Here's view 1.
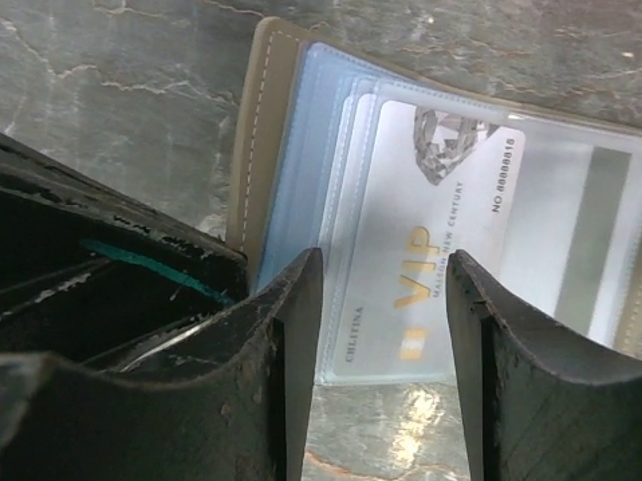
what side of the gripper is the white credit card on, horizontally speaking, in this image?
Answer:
Right
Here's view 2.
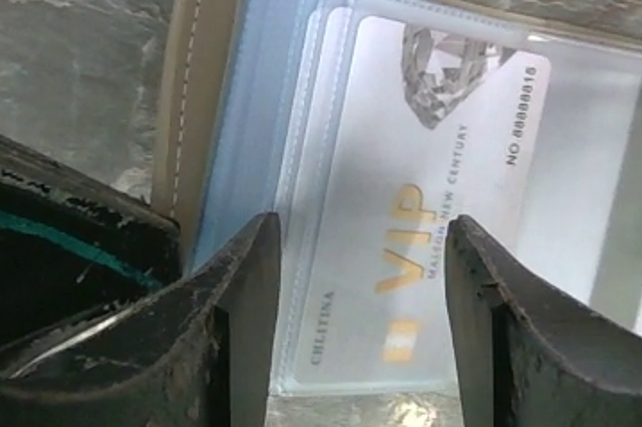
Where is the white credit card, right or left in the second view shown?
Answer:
Right
